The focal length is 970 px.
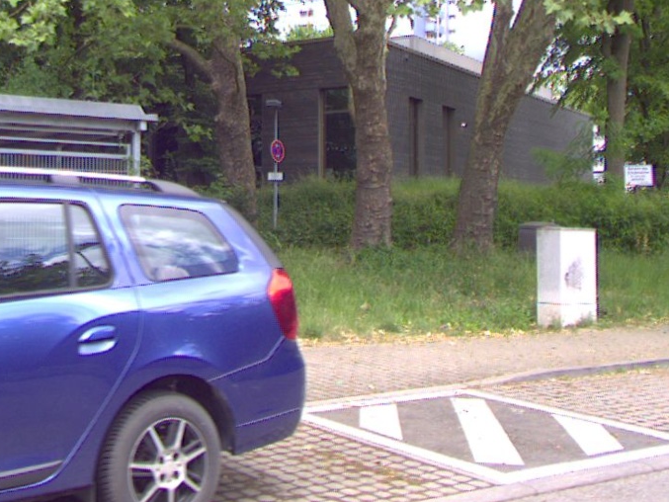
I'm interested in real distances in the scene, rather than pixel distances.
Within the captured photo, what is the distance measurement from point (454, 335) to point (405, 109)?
27.9 m

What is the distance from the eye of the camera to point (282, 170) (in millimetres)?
34256

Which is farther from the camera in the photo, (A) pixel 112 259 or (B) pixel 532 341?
(B) pixel 532 341

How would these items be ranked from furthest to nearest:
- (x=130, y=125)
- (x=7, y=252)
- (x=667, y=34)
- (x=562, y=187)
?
(x=667, y=34)
(x=562, y=187)
(x=130, y=125)
(x=7, y=252)

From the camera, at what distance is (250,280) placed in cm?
471

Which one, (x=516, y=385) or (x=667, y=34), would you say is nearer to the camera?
(x=516, y=385)

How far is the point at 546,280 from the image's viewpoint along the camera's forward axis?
11.9 meters

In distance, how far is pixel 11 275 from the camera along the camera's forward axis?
179 inches

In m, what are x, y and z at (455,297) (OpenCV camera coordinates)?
(1.35, 0.53, 12.22)

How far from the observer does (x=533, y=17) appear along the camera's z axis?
61.4 ft

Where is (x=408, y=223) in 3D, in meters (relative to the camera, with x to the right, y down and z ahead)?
(1.85, -0.71, 26.93)

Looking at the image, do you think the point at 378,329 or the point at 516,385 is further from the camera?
the point at 378,329

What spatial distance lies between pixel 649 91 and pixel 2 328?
31938 mm

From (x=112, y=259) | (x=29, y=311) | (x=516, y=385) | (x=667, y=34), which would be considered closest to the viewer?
(x=29, y=311)

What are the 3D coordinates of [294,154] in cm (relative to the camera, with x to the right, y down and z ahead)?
(-141, -320, 3412)

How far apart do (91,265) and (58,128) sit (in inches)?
377

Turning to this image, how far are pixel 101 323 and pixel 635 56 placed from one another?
3498cm

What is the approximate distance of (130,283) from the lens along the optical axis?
419 centimetres

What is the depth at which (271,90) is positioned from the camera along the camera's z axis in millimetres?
34420

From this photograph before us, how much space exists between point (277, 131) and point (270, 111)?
599 cm

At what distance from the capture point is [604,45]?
106 feet

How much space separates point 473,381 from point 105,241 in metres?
4.69

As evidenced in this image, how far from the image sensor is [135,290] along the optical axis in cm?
418
